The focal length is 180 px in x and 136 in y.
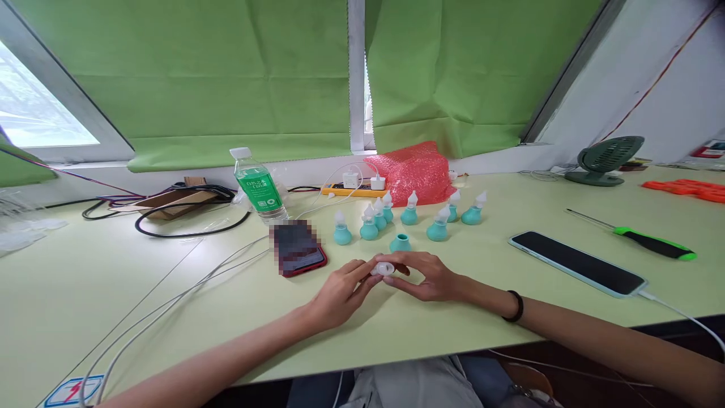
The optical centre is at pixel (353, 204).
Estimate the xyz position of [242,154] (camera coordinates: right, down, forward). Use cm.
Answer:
(-20.4, -12.3, 33.2)

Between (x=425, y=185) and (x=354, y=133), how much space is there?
0.347 meters

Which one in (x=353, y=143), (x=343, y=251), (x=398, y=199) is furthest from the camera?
(x=353, y=143)

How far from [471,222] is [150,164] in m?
0.950

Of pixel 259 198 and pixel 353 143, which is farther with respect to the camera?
pixel 353 143

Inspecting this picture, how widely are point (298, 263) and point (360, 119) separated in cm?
59.4

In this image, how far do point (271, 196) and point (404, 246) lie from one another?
0.958 feet

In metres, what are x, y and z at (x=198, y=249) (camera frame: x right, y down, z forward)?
(-0.316, 0.120, 0.369)

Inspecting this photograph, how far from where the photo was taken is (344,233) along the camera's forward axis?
0.358 metres

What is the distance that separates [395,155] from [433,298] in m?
0.508

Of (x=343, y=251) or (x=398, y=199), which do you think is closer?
(x=343, y=251)

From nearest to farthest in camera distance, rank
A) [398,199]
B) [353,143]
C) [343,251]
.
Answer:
[343,251], [398,199], [353,143]

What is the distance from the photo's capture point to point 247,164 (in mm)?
351

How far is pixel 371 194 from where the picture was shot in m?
0.551

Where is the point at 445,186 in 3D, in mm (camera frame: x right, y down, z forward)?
(275, -72, 535)

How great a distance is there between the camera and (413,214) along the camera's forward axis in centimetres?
40.4

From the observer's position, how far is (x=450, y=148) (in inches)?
23.94

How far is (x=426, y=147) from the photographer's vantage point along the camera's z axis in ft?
1.901

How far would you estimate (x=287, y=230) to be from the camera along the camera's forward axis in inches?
17.42

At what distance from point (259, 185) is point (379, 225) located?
0.265m

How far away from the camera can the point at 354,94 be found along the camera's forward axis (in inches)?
21.39

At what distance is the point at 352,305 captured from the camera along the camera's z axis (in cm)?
20.3

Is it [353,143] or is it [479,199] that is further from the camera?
[353,143]
